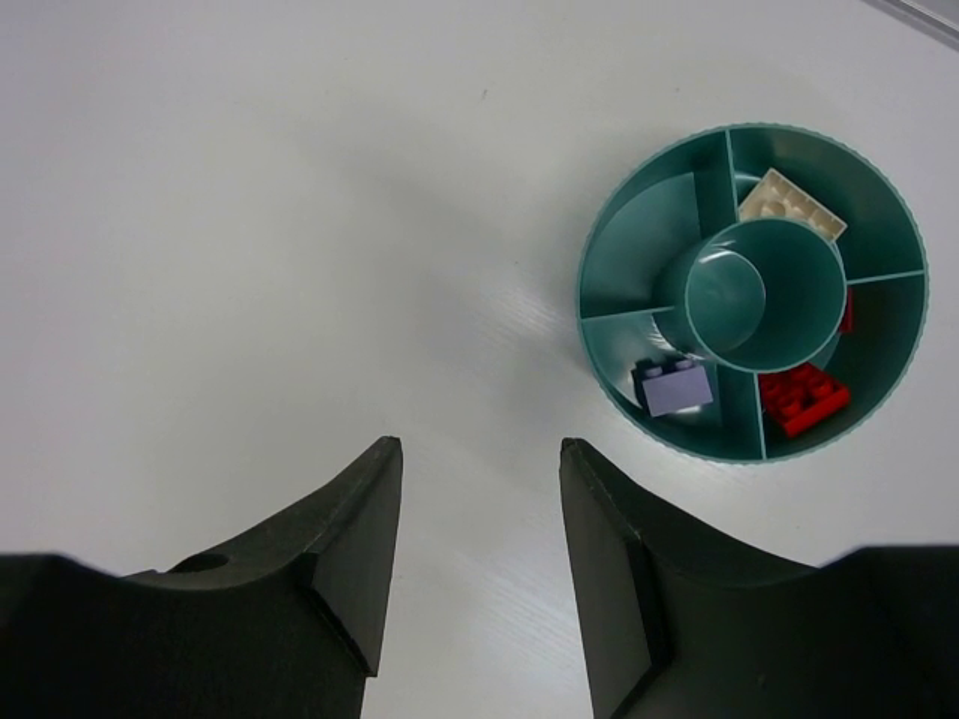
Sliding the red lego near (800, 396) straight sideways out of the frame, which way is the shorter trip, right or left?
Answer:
right
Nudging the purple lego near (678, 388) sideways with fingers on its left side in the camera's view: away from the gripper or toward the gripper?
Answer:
away from the gripper
